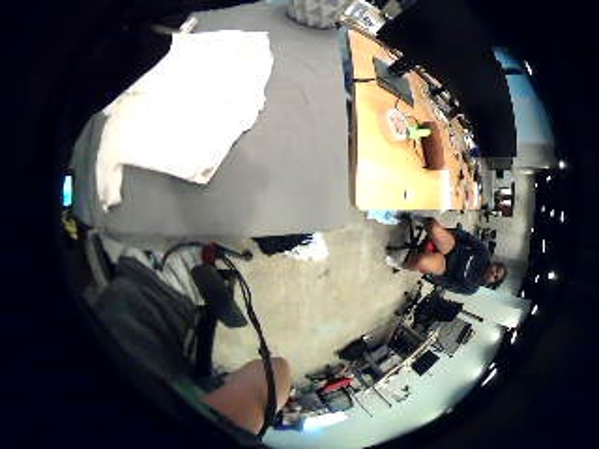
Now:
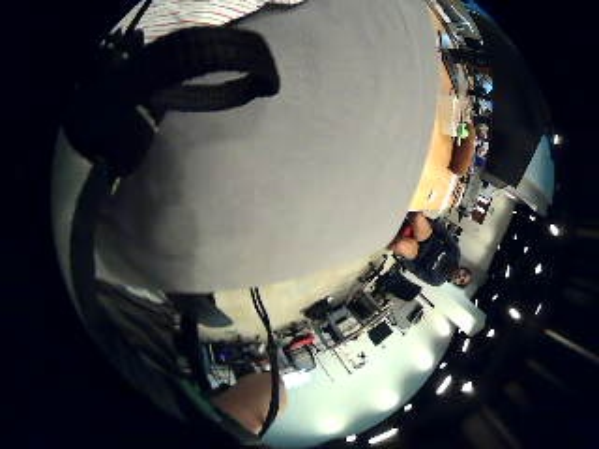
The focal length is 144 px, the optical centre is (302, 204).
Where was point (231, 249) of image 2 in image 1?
[238, 208]
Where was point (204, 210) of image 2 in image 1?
[230, 192]
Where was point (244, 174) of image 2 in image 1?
[242, 180]
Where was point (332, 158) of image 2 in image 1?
[272, 172]
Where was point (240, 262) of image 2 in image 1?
[241, 215]
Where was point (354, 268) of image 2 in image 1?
[387, 299]
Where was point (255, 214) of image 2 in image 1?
[246, 193]
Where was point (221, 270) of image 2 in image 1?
[233, 218]
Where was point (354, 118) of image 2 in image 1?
[279, 156]
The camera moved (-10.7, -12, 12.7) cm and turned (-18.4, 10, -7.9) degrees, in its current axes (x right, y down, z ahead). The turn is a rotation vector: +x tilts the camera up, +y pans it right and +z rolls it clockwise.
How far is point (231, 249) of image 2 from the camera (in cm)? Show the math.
Match in image 1: (238, 208)
Lens distortion: too large to triangulate
Depth ≈ 9.0 cm
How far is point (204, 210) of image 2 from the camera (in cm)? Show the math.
Match in image 1: (230, 192)
Lens distortion: too large to triangulate
Depth ≈ 7.3 cm
